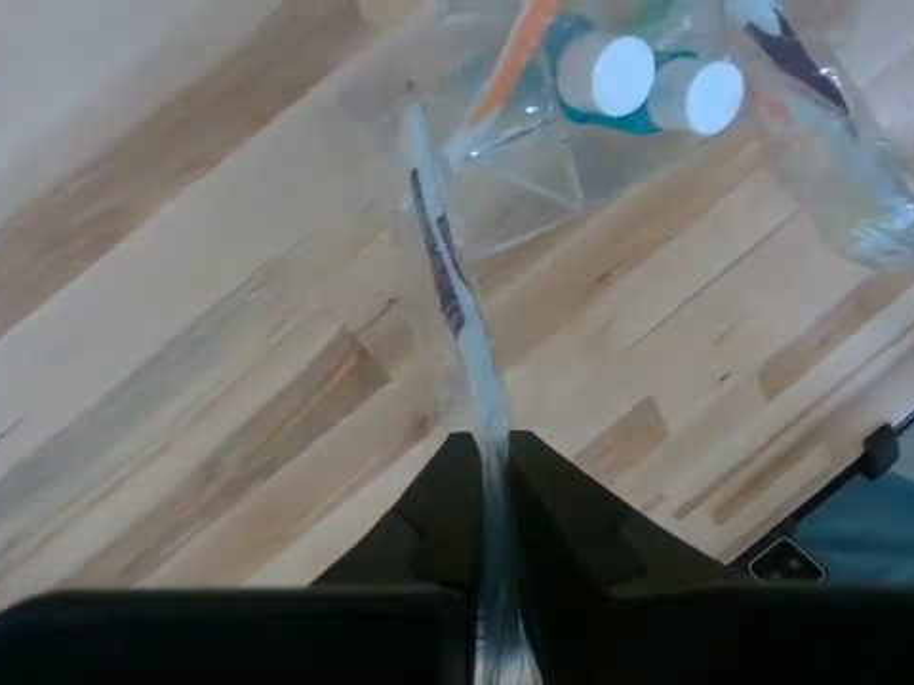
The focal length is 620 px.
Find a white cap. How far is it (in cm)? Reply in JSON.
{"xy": [606, 69], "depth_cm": 17.8}
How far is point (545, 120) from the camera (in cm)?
27.9
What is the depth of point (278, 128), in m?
0.24
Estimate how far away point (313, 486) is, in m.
0.32
